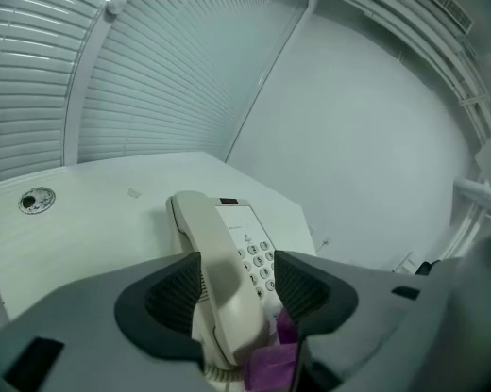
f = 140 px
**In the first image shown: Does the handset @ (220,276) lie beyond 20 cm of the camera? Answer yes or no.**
no

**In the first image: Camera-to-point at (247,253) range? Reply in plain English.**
It's 19.8 cm away.

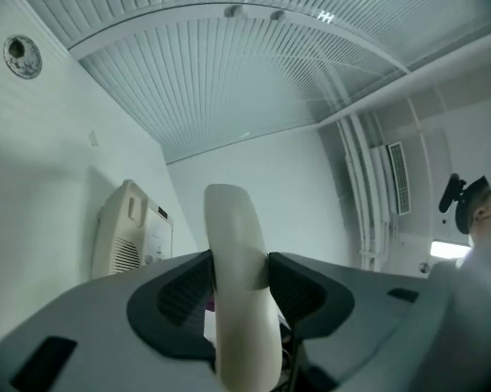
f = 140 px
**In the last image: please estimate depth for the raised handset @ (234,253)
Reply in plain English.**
9.7 cm, roughly.

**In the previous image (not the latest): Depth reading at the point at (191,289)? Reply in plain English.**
Depth: 8.3 cm.

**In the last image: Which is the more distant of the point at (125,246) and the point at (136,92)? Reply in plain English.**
That would be the point at (136,92).

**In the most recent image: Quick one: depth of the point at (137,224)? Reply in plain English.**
Maybe 16.7 cm.

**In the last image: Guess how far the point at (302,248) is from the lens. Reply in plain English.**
Approximately 176.8 cm.

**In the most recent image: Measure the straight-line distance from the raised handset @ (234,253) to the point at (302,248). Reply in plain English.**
That's roughly 194.5 cm.

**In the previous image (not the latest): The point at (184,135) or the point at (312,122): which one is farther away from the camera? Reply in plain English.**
the point at (312,122)

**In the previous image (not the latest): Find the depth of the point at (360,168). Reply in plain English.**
Somewhere near 112.2 cm.

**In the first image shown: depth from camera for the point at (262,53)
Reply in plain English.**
66.8 cm.

